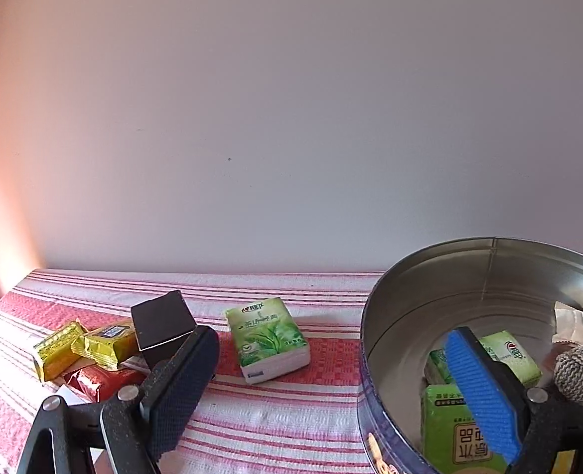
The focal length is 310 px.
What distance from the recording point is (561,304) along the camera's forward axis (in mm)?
210

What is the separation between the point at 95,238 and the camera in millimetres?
422

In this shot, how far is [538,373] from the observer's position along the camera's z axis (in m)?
0.142

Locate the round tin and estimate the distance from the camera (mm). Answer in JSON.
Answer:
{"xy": [380, 410], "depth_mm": 117}

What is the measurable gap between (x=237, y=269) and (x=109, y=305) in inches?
7.16

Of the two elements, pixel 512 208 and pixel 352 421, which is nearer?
pixel 352 421

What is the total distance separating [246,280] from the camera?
14.48 inches

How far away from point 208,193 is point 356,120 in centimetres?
18.8

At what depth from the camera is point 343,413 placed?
186 mm

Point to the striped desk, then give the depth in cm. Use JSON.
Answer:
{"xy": [278, 450], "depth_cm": 16.5}

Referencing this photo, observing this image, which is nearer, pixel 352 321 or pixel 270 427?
pixel 270 427

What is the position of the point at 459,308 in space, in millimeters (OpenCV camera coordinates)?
(164, 70, 264)

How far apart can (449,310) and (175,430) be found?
0.268 m

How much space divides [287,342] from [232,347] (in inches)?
2.62

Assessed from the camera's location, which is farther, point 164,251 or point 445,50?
point 164,251

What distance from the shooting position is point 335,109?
0.290m

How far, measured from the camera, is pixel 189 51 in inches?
11.21

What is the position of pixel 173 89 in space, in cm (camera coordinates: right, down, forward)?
(-14.0, -16.8, 30.7)

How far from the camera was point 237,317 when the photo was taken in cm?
25.8
